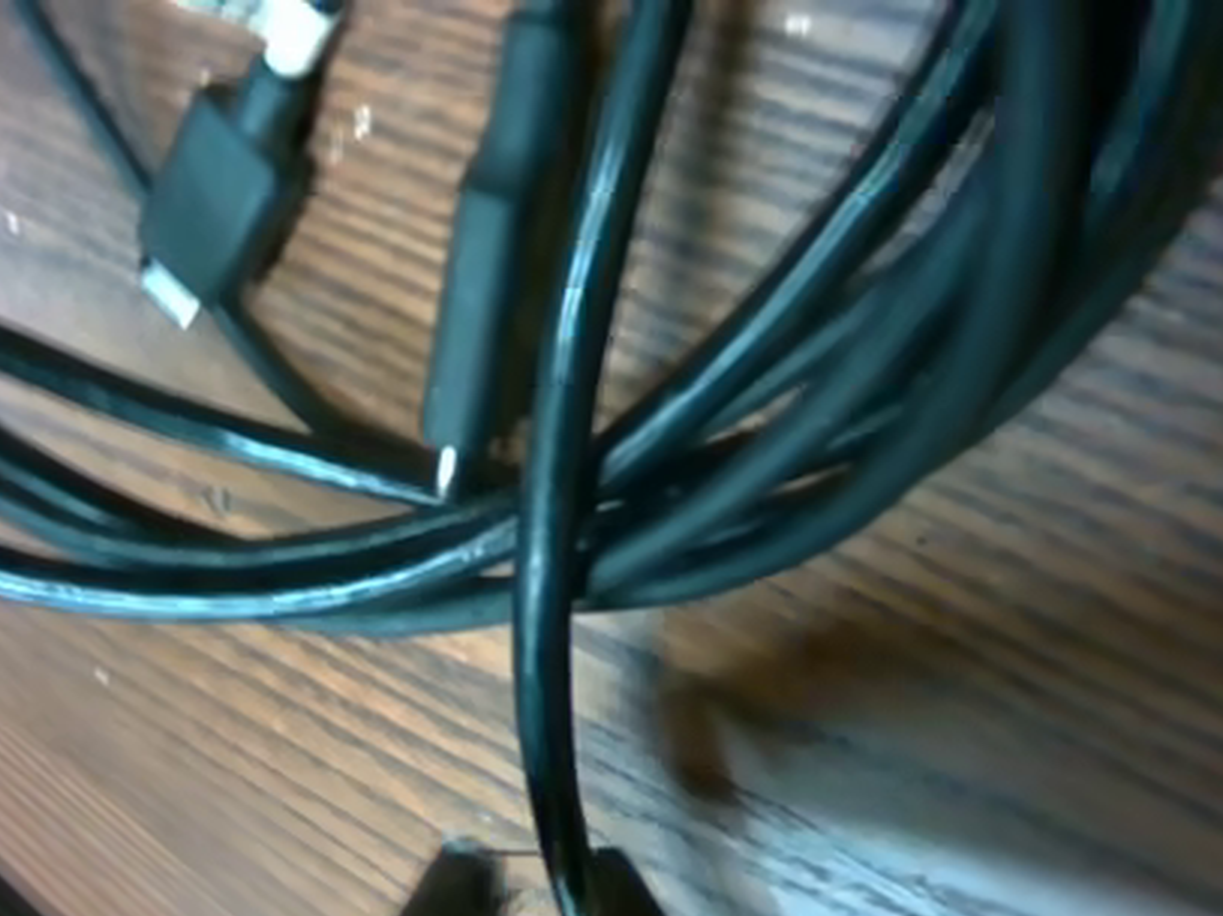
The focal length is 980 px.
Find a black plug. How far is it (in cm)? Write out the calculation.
Pixel: (238, 169)
Edge pixels: (166, 164), (294, 223)
Span in the image = √((294 - 166)² + (223 - 164)²) = 141 px
Real span ≈ 1.5 cm
Depth = focal length · real span / span in the image = 980 · 1.5 / 141 = 10.4 cm
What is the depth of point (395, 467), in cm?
10.2
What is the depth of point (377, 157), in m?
0.09
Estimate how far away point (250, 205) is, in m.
0.10
